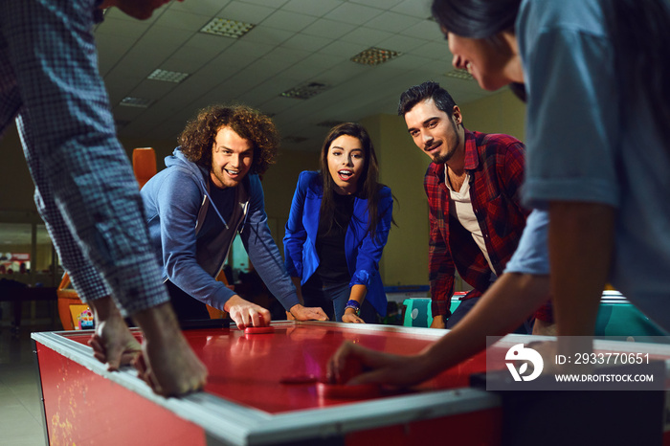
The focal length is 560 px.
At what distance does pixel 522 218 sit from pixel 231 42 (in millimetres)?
5474

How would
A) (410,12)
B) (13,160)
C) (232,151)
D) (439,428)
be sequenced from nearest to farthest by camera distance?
(439,428)
(232,151)
(410,12)
(13,160)

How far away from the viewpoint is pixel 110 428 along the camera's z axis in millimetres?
1040

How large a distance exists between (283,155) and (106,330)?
11.5 meters

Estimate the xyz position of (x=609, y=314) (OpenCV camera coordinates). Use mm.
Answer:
(1179, 393, 2400)

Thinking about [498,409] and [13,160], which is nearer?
[498,409]

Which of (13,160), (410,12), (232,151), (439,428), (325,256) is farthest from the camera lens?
(13,160)

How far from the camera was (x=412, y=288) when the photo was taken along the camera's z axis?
23.4 feet

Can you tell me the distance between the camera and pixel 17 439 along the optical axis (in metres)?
2.82

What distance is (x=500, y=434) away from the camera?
2.23ft

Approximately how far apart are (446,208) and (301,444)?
1920mm

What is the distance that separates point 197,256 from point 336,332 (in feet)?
2.57

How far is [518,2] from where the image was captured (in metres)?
0.77

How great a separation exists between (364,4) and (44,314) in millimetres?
9674

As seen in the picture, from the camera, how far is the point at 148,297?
0.78 m

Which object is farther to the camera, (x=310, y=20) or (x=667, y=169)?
(x=310, y=20)

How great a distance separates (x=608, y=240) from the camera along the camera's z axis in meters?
0.67

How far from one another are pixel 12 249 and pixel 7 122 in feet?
41.1

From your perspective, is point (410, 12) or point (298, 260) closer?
point (298, 260)

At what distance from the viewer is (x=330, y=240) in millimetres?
2816

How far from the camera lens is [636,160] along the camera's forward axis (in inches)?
26.9

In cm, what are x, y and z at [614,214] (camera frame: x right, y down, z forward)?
(33, -1, 66)

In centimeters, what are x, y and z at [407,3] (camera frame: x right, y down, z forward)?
(75, -229, 582)
